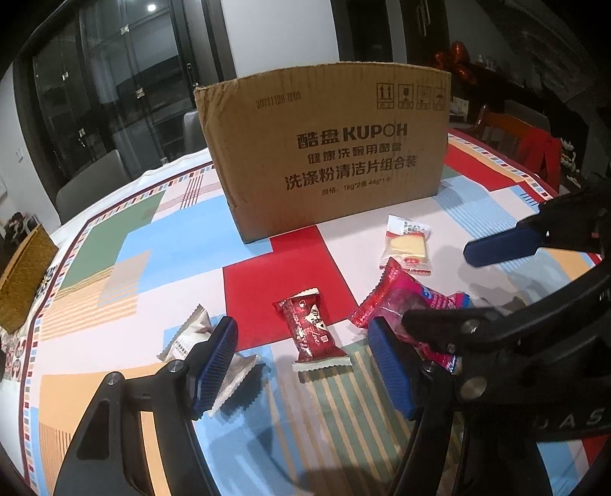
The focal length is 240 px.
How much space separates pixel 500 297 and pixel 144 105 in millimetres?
1649

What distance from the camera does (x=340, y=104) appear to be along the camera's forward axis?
0.149 metres

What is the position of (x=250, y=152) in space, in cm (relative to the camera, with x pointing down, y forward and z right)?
(-8.0, 16.1, -3.9)

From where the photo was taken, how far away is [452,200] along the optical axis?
23.4 cm

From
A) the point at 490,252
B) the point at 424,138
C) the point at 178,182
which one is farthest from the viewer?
the point at 178,182

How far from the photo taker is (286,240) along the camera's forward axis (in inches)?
8.60

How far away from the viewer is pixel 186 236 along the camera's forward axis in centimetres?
25.3

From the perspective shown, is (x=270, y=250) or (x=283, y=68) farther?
(x=270, y=250)

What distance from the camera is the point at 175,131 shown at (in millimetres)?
1134

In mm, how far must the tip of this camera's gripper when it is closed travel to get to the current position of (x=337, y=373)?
41

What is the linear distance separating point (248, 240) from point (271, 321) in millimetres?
89

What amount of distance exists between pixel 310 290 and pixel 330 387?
71 millimetres

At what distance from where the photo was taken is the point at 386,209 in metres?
0.232

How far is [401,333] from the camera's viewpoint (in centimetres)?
12.5

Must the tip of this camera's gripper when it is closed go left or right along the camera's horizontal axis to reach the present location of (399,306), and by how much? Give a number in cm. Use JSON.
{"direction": "right", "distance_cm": 5.6}

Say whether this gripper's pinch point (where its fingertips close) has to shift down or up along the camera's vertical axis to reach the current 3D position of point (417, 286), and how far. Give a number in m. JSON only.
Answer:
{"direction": "up", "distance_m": 0.018}

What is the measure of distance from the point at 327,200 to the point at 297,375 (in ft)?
0.494

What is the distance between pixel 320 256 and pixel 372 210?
82 mm

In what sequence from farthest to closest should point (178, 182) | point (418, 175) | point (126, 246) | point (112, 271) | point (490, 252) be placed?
point (178, 182) > point (126, 246) > point (112, 271) > point (418, 175) > point (490, 252)

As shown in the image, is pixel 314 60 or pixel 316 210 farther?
pixel 314 60

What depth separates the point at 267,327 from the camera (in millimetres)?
160

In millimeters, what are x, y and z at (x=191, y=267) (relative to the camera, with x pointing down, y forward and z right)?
(8, 214, -110)

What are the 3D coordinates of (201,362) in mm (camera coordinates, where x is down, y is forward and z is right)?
(40, 79, -40)

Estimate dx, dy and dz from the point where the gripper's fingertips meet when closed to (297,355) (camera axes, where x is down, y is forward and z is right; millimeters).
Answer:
(27, 12, -3)

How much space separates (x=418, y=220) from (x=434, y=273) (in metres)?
0.070

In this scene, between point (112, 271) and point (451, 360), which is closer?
point (451, 360)

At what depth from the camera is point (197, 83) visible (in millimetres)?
940
